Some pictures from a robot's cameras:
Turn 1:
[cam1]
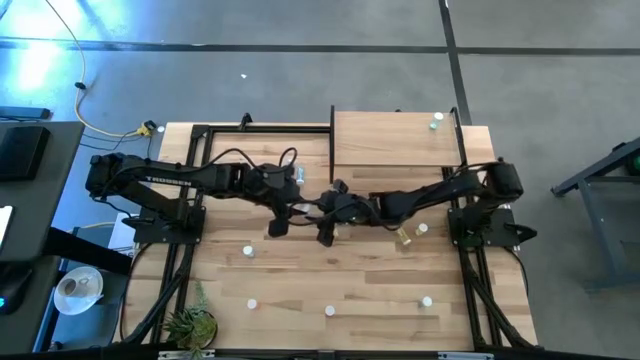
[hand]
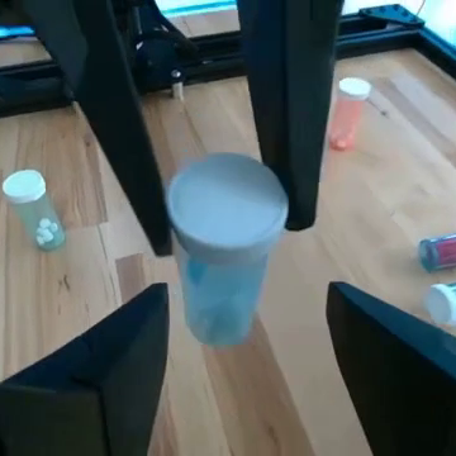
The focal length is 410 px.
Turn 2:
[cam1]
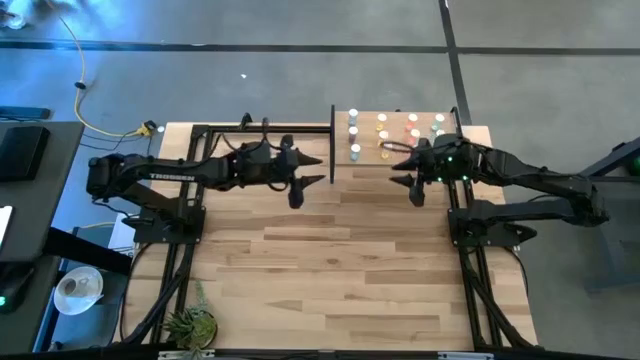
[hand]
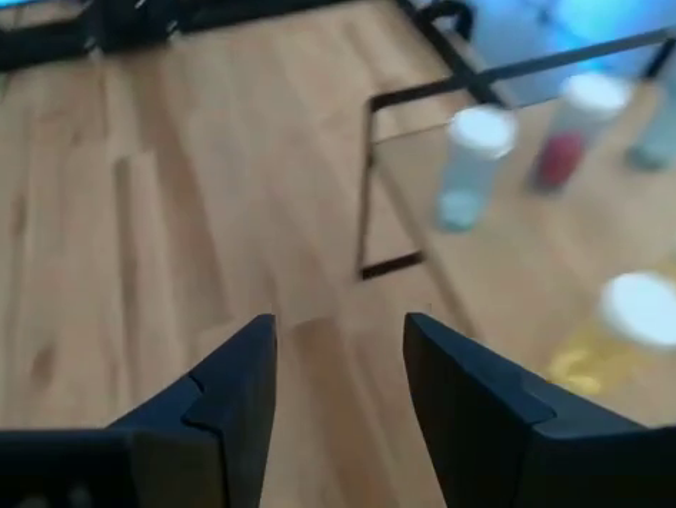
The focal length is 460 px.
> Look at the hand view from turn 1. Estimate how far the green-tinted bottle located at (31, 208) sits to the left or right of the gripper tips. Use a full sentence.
The sideways correction needed to align the end effector with the green-tinted bottle located at (31, 208) is 13.9 cm left.
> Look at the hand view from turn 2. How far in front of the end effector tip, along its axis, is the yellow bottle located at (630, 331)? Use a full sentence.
The along-axis distance from the fingertips to the yellow bottle located at (630, 331) works out to 3.0 cm.
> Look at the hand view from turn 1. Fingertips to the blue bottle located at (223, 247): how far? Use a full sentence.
The straight-line distance between the gripper tips and the blue bottle located at (223, 247) is 3.1 cm.
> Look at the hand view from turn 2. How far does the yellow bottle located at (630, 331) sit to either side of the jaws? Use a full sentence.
The TCP must translate sideways to align with the yellow bottle located at (630, 331), by 9.1 cm right.
